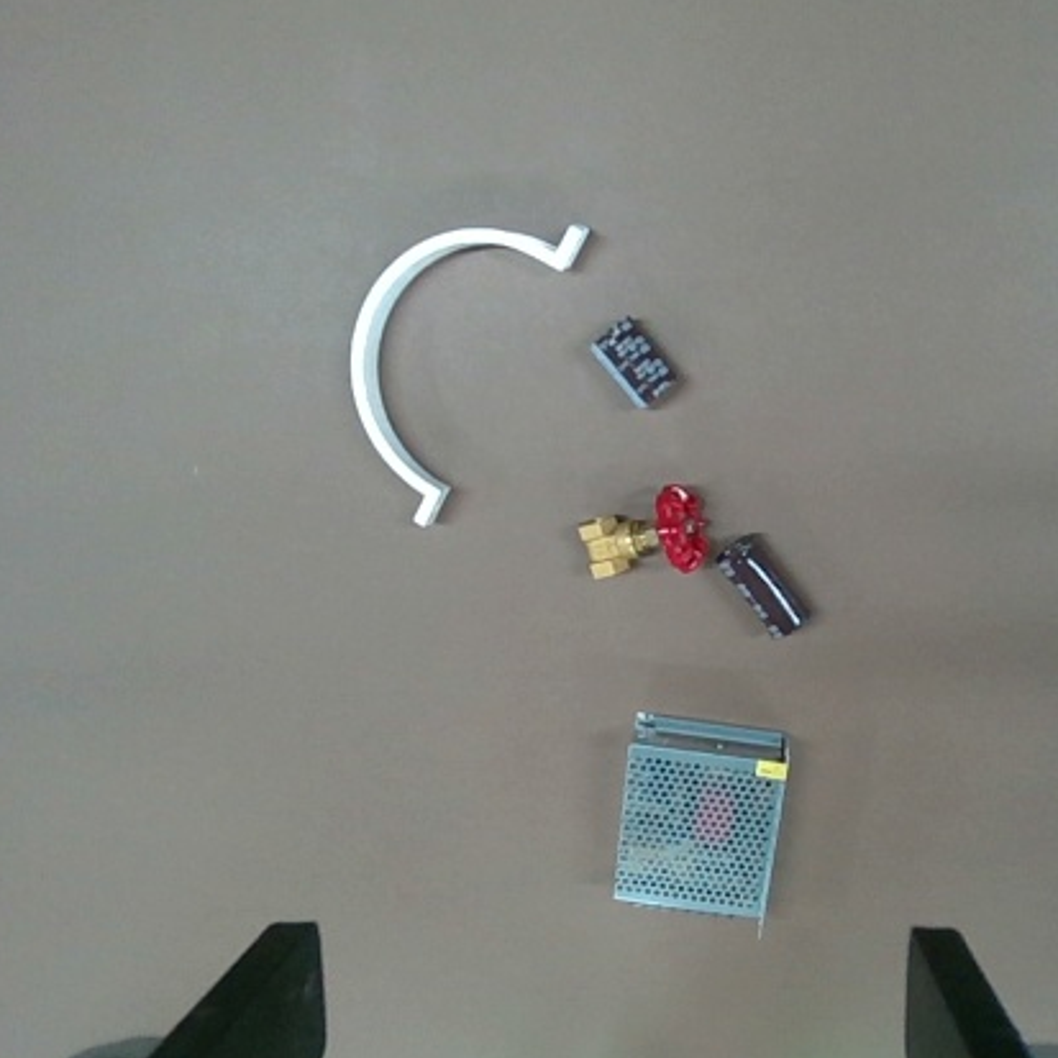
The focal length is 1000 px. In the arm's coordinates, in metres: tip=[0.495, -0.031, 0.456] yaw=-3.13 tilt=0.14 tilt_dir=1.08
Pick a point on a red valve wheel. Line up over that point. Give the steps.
Red valve wheel: pixel (682, 523)
Going straight down, the gripper lands at: (710, 547)
Gap right in the picture ≈ -0.014 m
Gap up in the picture ≈ 0.021 m
Picture right, in the arm's axes = (cos(yaw), sin(yaw)) = (cos(-3.13), sin(-3.13)) = (-1.000, -0.012)
Picture up, in the arm's axes = (-sin(yaw), cos(yaw)) = (0.012, -1.000)
Move = gap right * picture right + gap up * picture up = -0.014 * (-1.000, -0.012) + 0.021 * (0.012, -1.000) = (0.014, -0.021) m
Target = tip + move = (0.495, -0.031) + (0.014, -0.021) = (0.509, -0.052) m
Distance to move = sqrt(0.014^2 + (-0.021)^2) = 0.025 m
Already lined up (within 0.02 m)? 0.025 >= 0.02, so no
